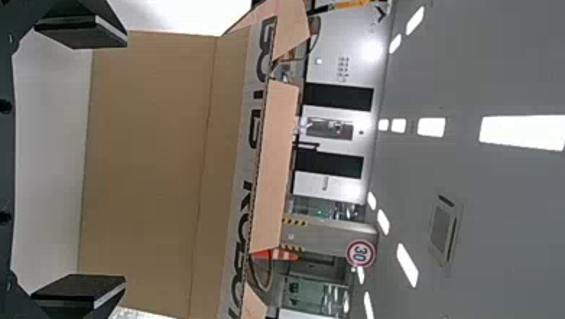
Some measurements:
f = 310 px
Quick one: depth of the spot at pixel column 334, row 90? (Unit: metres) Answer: 9.82 meters
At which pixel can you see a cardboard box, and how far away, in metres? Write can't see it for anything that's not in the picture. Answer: column 152, row 163, 0.23 meters
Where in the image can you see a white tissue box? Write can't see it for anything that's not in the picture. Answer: can't see it
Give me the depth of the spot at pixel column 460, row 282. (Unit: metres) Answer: 3.55 meters
